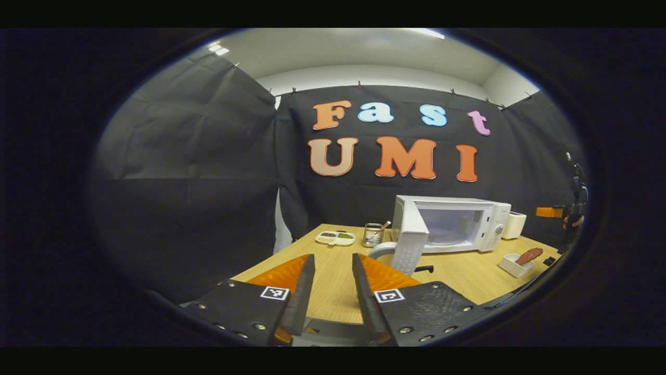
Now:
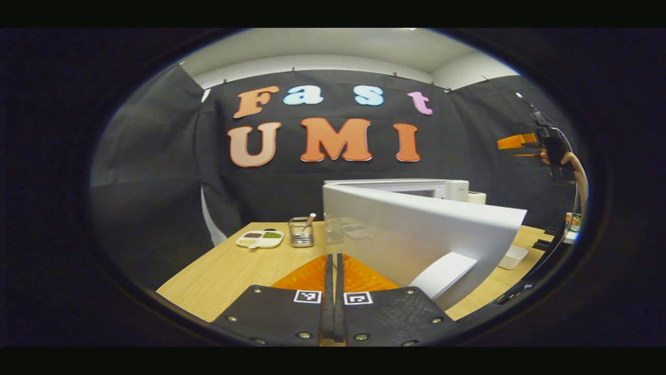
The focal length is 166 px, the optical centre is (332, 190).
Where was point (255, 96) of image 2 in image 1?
[330, 110]
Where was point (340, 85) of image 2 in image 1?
[406, 104]
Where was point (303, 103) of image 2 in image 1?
[376, 121]
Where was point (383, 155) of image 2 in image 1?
[446, 174]
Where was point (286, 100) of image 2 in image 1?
[360, 116]
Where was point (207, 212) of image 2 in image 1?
[279, 211]
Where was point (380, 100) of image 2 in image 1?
[443, 120]
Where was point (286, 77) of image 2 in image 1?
[354, 91]
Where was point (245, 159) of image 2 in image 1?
[324, 169]
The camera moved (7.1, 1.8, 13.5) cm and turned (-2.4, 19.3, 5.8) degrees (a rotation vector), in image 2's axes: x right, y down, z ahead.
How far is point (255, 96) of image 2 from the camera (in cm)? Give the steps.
In image 1: (330, 110)
Lens distortion: too large to triangulate
Depth ≈ 80.4 cm
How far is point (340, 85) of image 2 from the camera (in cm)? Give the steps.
In image 1: (406, 104)
Lens distortion: too large to triangulate
Depth ≈ 83.9 cm
